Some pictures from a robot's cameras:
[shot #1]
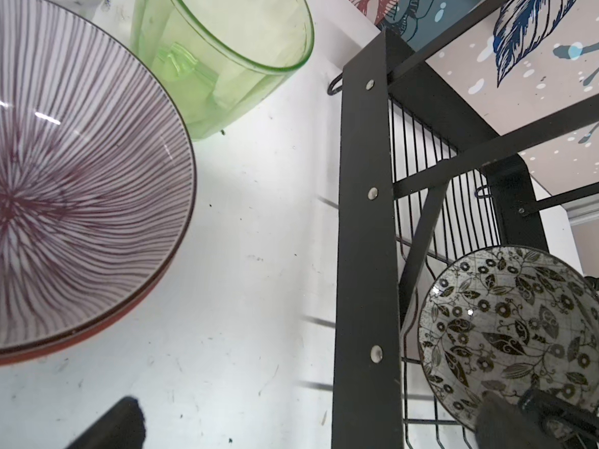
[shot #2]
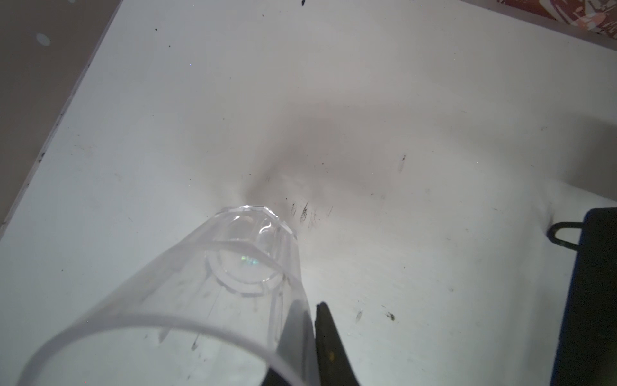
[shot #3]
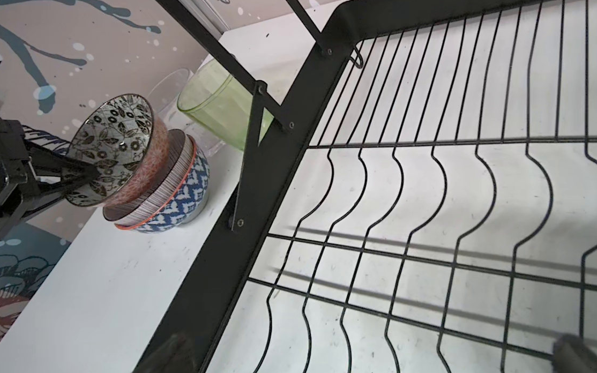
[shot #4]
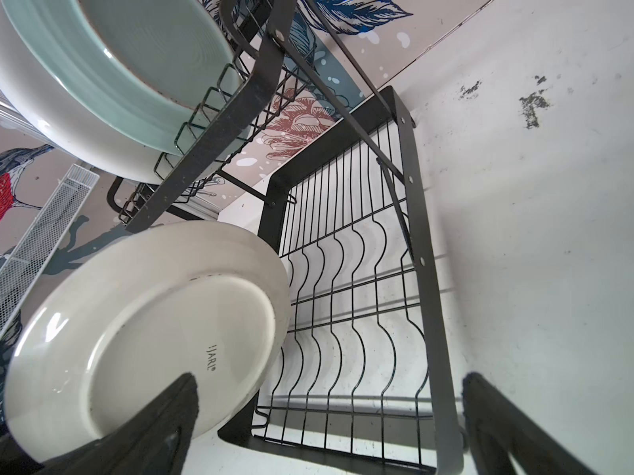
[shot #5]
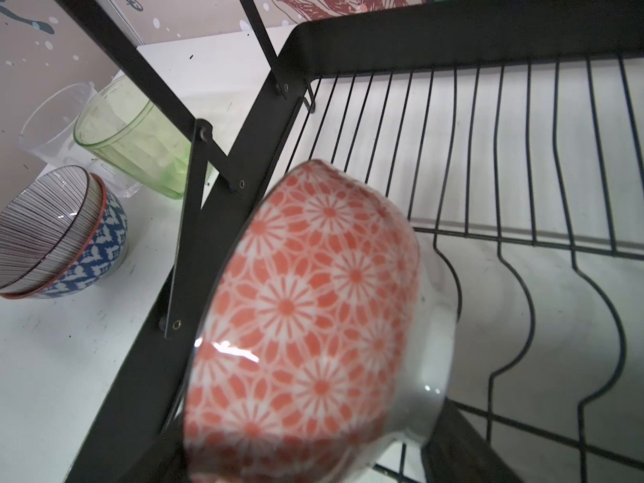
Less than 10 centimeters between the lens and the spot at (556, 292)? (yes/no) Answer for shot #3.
no

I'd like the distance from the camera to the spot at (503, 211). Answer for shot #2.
17.0 centimeters or so.

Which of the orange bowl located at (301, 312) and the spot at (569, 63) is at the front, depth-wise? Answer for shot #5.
Pretty sure it's the orange bowl located at (301, 312).

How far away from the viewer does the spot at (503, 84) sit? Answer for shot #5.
I'd say 21.2 centimeters.

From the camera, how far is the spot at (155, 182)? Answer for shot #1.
14.5 centimeters or so.

